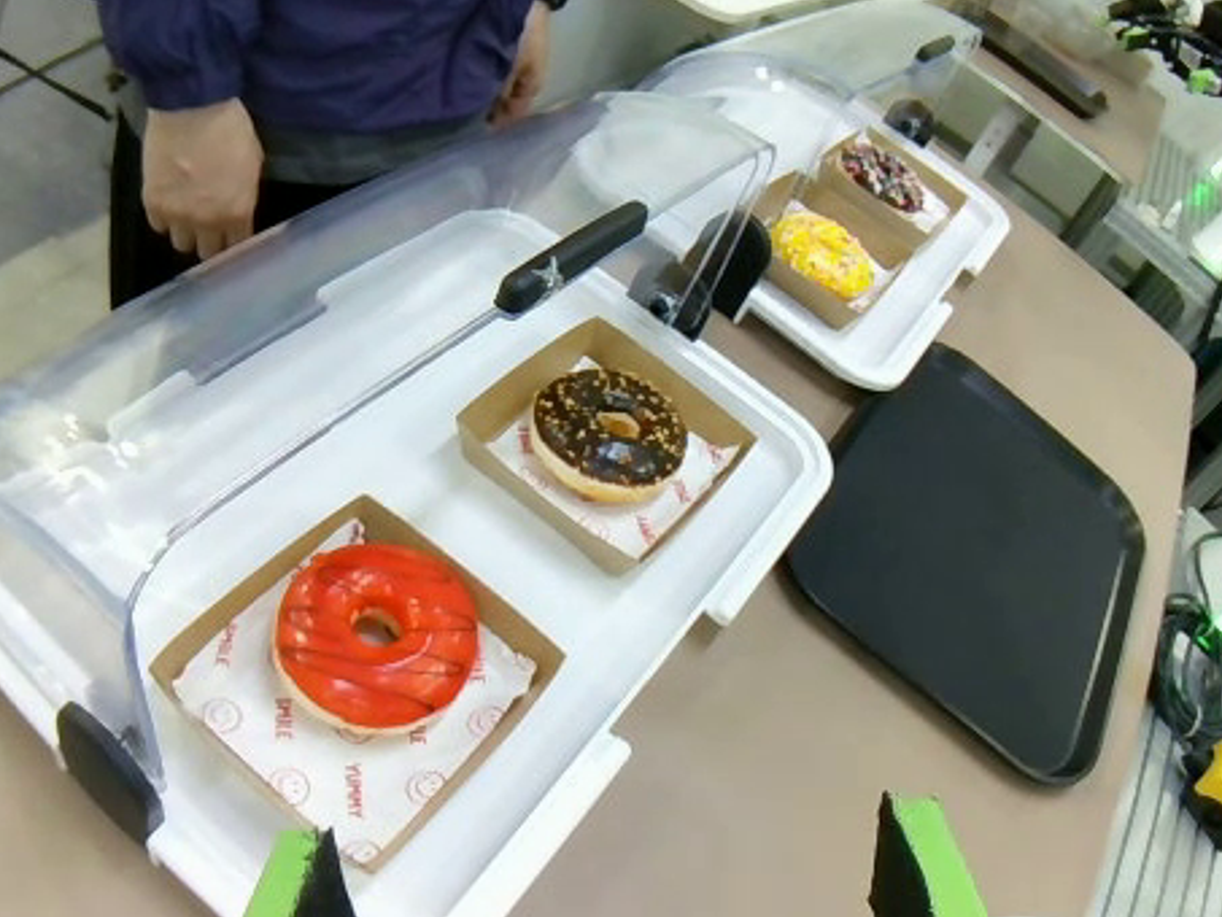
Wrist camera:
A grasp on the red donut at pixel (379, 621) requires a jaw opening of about 91 mm.
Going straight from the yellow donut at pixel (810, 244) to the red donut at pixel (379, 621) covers 493 mm.
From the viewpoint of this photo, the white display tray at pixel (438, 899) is 401 mm away.
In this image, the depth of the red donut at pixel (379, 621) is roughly 443 mm.
